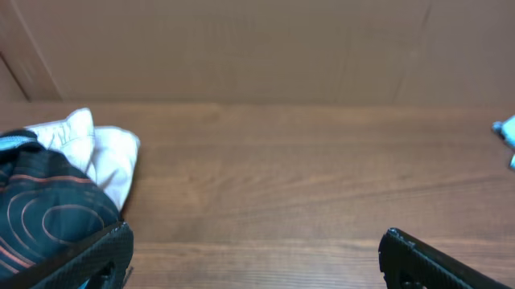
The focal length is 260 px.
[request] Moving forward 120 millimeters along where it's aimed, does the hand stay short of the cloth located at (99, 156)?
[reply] yep
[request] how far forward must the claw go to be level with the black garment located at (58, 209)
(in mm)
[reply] 113 millimeters.
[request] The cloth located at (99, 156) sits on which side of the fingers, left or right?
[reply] Easy: left.
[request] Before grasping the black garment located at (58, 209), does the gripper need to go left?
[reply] yep
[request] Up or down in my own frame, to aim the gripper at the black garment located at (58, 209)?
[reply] You'd move down.
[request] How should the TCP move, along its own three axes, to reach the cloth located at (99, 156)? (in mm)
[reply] The gripper should go 224 millimeters to the left, 104 millimeters down and 251 millimeters forward.
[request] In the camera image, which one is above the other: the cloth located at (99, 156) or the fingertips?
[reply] In the camera image, the cloth located at (99, 156) is above the fingertips.
